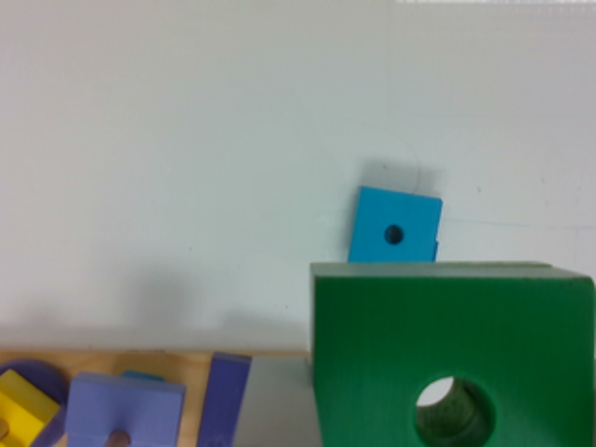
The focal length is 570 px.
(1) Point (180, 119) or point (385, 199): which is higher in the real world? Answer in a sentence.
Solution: It's point (385, 199).
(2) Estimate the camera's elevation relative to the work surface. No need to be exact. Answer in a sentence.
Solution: The camera is at 488 mm.
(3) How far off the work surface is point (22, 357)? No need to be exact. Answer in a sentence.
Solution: Its height is 18 mm.
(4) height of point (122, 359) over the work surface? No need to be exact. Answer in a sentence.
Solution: Its height is 19 mm.
